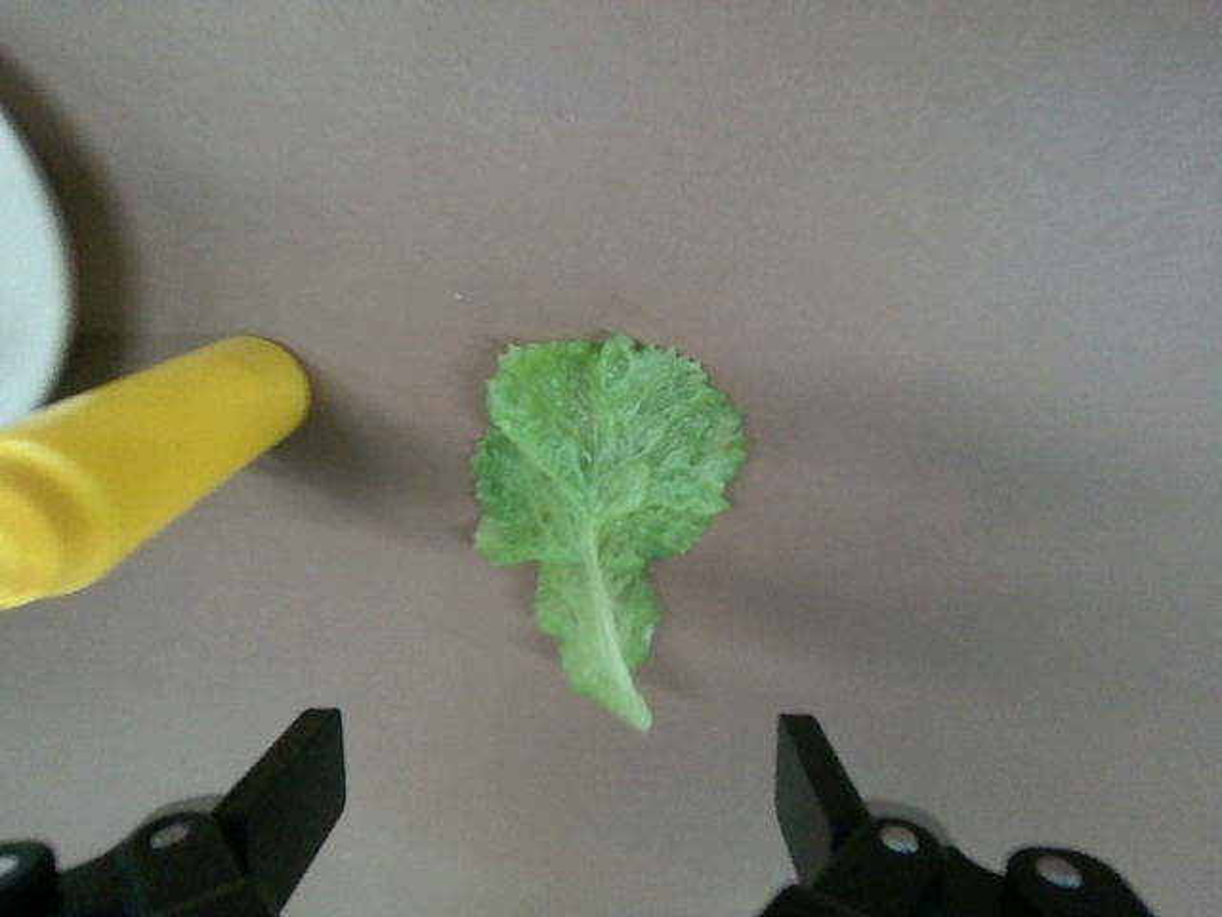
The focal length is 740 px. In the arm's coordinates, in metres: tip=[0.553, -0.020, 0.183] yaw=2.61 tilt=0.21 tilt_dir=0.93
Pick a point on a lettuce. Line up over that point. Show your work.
Lettuce: at (608, 457)
Spot straight below the gripper: (595, 484)
Gap right in the picture: about 0.006 m
Gap up in the picture: about 0.010 m
Picture right, in the arm's axes = (cos(yaw), sin(yaw)) = (cos(2.61), sin(2.61)) = (-0.862, 0.507)
Picture up, in the arm's axes = (-sin(yaw), cos(yaw)) = (-0.507, -0.862)
Move = gap right * picture right + gap up * picture up = 0.006 * (-0.862, 0.507) + 0.010 * (-0.507, -0.862) = (-0.010, -0.006) m
New position = tip + move = (0.553, -0.020) + (-0.010, -0.006) = (0.543, -0.026) m
Length of the move = sqrt((-0.010)^2 + (-0.006)^2) = 0.012 m
Already lined up (within 0.02 m)? 0.012 < 0.02, so yes
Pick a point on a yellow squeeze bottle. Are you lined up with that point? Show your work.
Yellow squeeze bottle: at (104, 467)
Spot straight below the gripper: (595, 484)
Gap right in the picture: about -0.130 m
Gap up in the picture: about 0.044 m
Picture right, in the arm's axes = (cos(yaw), sin(yaw)) = (cos(2.61), sin(2.61)) = (-0.862, 0.507)
Picture up, in the arm's axes = (-sin(yaw), cos(yaw)) = (-0.507, -0.862)
Move = gap right * picture right + gap up * picture up = -0.130 * (-0.862, 0.507) + 0.044 * (-0.507, -0.862) = (0.090, -0.104) m
New position = tip + move = (0.553, -0.020) + (0.090, -0.104) = (0.643, -0.124) m
Length of the move = sqrt(0.090^2 + (-0.104)^2) = 0.138 m
Lined up (within 0.02 m)? 0.138 >= 0.02, so no
